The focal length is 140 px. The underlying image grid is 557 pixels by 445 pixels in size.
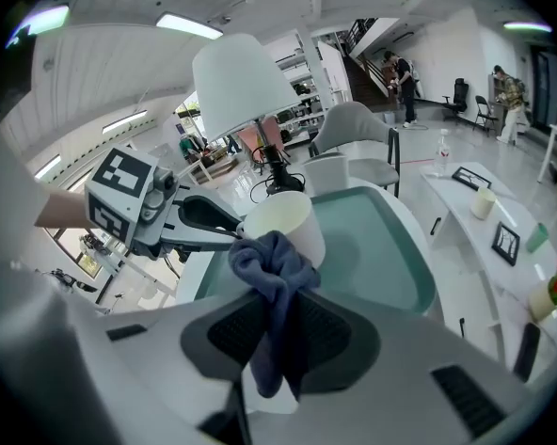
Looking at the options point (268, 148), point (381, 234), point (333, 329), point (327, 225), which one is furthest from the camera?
point (268, 148)

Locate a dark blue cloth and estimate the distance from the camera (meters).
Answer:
(270, 268), 0.107 meters

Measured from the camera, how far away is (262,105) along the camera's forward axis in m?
0.182

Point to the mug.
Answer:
(285, 224)

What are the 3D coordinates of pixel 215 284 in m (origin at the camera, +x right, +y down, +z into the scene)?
(-0.117, 0.117, 0.244)

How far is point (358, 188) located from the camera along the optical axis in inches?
10.59

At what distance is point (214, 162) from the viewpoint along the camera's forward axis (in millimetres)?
3896

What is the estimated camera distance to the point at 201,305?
0.069 metres

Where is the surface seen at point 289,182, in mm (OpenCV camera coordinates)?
(27, -98, 343)

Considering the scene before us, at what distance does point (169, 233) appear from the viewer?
14.0cm

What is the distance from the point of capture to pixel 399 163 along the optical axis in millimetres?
582

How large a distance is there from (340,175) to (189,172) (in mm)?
3726

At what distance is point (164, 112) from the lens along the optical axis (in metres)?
2.890

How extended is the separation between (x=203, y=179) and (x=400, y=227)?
4184mm

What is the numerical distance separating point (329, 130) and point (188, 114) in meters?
5.422

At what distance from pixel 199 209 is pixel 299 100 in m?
0.259

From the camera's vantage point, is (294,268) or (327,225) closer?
(294,268)

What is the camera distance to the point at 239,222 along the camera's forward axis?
8.11 inches

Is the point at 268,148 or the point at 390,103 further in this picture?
the point at 390,103
